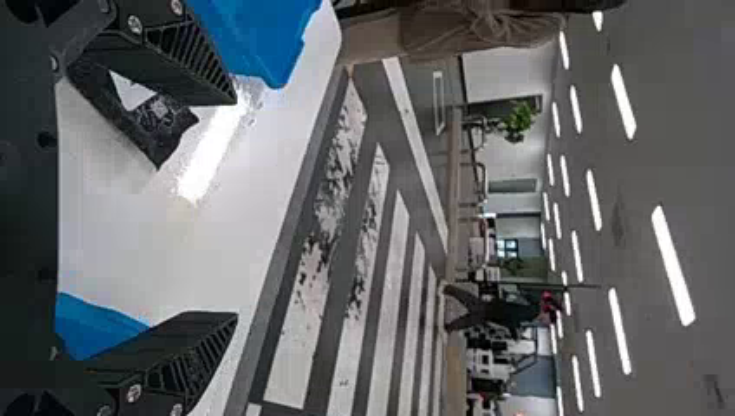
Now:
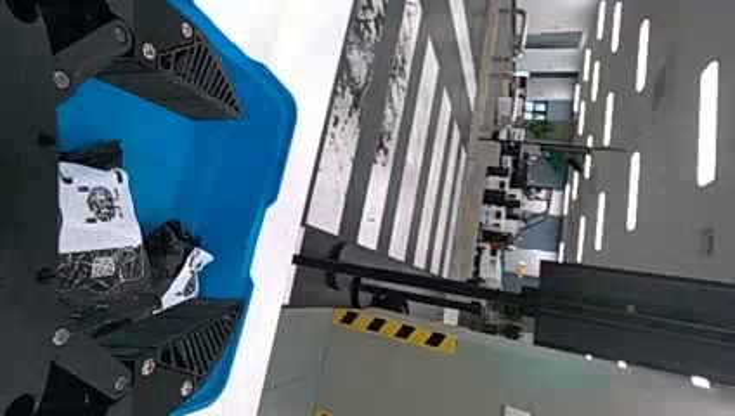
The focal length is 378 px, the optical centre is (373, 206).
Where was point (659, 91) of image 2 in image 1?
[617, 230]
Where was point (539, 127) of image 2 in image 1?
[513, 264]
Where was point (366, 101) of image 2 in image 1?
[336, 255]
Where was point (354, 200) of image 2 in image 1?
[323, 363]
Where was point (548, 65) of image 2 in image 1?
[512, 206]
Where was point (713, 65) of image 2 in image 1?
[658, 209]
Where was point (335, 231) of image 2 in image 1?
[300, 405]
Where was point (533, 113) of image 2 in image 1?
[505, 251]
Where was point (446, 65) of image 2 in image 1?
[416, 213]
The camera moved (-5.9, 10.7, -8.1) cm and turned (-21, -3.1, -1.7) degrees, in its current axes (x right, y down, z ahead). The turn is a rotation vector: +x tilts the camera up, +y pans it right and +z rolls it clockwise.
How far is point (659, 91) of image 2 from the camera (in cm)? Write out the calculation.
Same point in image 1: (617, 230)
Lens distortion: small
Without the rotation = (617, 230) rotated by (21, 3.1, 1.7) degrees = (660, 94)
Disparity in y = 94 - 91 = 3 px, too small to triangulate
Depth ≈ 536.7 cm
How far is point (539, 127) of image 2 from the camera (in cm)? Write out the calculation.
Same point in image 1: (513, 264)
Lens distortion: small
Without the rotation = (513, 264) rotated by (21, 3.1, 1.7) degrees = (539, 128)
Disparity in y = 128 - 127 = 1 px, too small to triangulate
Depth ≈ 995.0 cm
